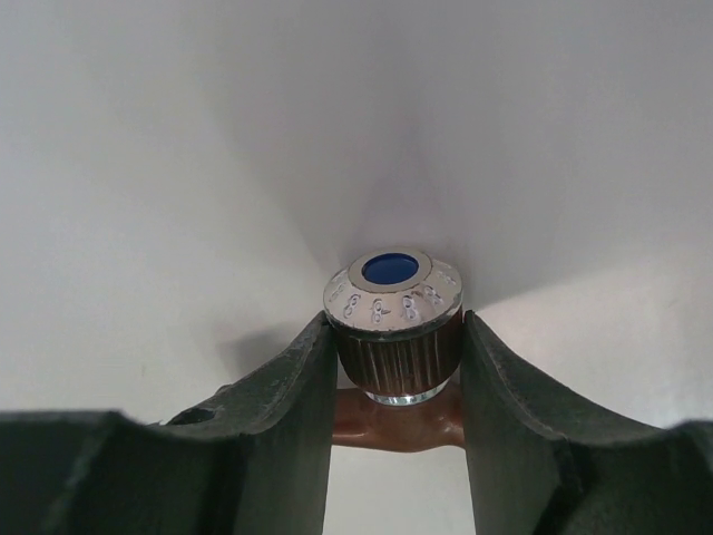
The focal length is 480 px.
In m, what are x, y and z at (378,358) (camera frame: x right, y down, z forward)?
(0.006, 0.023, 0.122)

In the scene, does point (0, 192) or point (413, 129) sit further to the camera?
point (0, 192)

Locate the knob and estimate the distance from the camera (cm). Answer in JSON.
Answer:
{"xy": [394, 307], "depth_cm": 12.1}

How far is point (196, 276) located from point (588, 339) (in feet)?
0.445

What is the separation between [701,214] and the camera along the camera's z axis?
126 mm

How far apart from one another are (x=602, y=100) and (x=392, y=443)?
0.113 meters

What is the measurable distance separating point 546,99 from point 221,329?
13.5 centimetres

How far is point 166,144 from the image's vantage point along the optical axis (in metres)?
0.157

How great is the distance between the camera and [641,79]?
0.117m

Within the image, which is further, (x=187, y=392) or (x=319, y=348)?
(x=187, y=392)

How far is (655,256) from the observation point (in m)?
0.133

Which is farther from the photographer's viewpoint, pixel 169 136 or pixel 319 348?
pixel 169 136

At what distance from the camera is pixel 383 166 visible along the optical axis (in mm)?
143

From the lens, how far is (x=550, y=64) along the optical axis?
121 millimetres

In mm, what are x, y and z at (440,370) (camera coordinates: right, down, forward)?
(23, 28, 127)

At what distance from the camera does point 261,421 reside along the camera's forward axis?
0.074m

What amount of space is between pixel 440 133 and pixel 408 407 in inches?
3.05

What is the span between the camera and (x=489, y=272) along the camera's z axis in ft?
0.486
